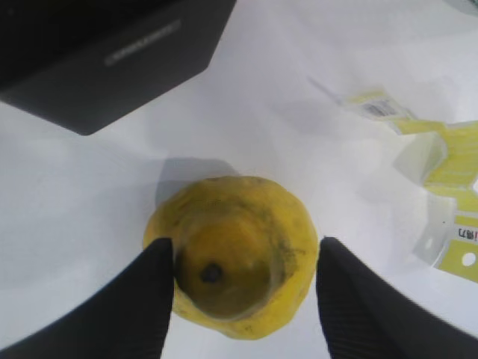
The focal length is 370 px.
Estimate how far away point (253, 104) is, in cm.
19.5
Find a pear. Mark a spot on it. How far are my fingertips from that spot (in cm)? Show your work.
Where the fingertips would meet: pixel (246, 263), depth: about 12.0 cm
Pear: pixel (238, 283), depth: about 10.4 cm
Ahead = object depth - fingertip depth = 10.4 - 12.0 = -1.6 cm
Right of the fingertips: about -0.2 cm
Down from the fingertips: about 0.1 cm
Straight-line distance = sqrt(ahead^2 + right^2 + down^2) = sqrt((-1.6)^2 + (-0.2)^2 + 0.1^2) = 1.6 cm
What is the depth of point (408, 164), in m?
0.214
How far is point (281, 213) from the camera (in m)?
0.139
